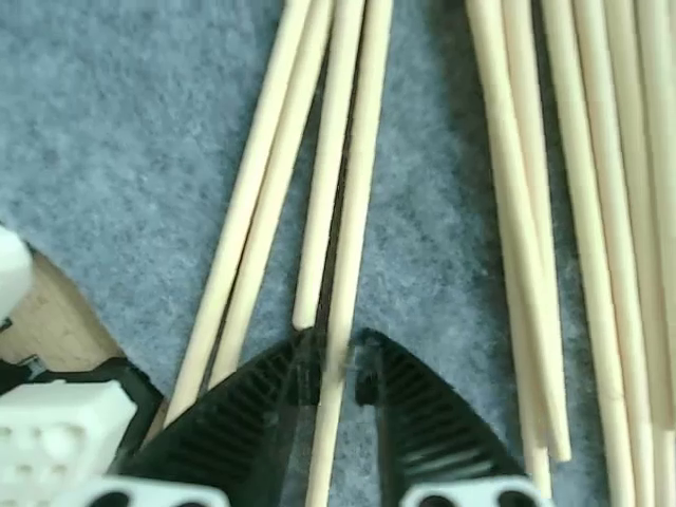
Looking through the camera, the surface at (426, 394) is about 10 centimetres away.
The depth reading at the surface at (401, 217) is 12 centimetres.
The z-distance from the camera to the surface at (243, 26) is 11 centimetres.
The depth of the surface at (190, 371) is 12 centimetres.
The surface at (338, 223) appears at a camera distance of 12 centimetres.
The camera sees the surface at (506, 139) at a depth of 11 centimetres.
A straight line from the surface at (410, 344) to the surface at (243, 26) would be 9 centimetres long.
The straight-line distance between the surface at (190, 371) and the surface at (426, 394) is 6 centimetres.
